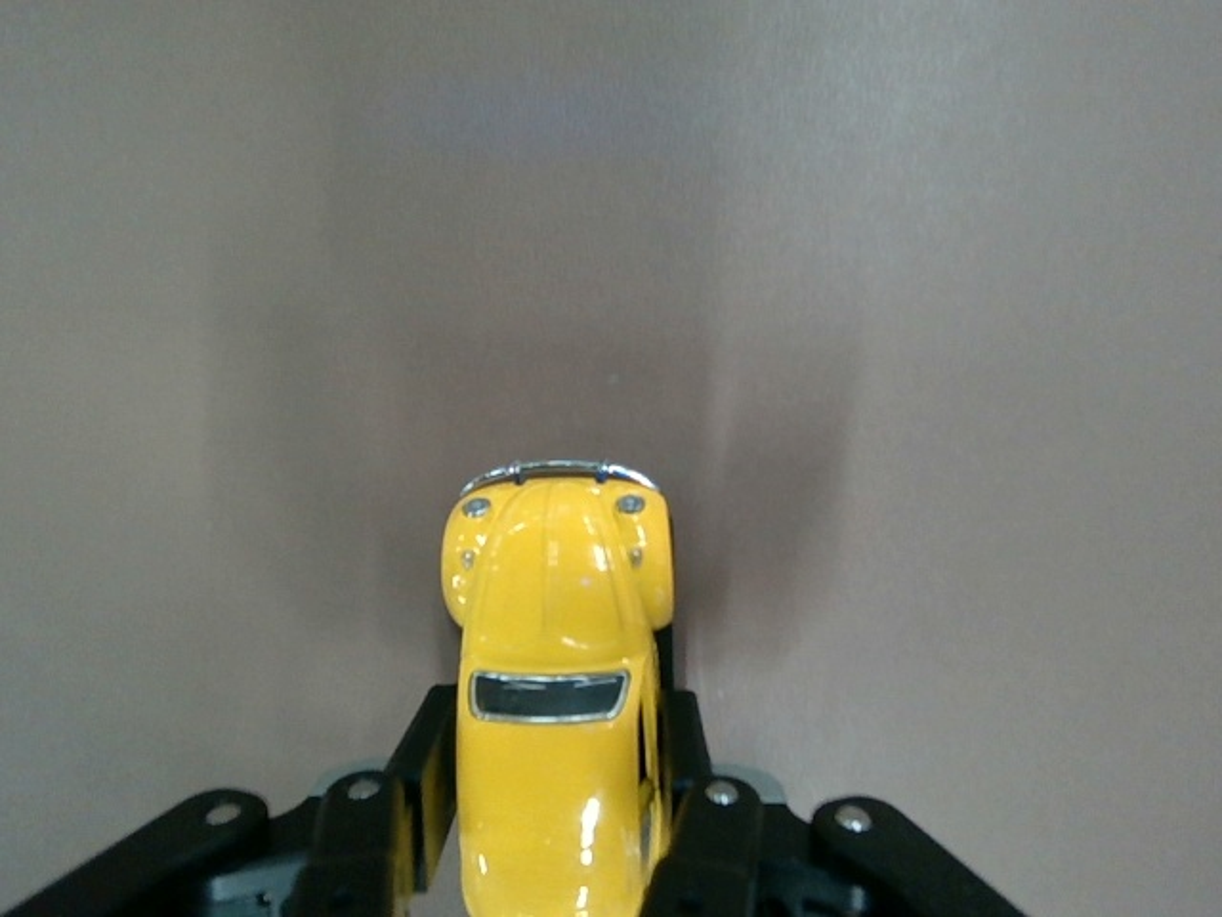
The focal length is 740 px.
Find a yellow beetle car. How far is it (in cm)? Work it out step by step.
Location: (558, 574)
Edge pixels: (459, 688), (661, 688)
Size in the image = 661 - 459 = 202 px
Real size ~ 3.7 cm
Distance = focal length * real size / size in the image = 740 * 3.7 / 202 = 13.6 cm
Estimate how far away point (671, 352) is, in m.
0.158
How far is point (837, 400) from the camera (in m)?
0.156
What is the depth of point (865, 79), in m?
0.151
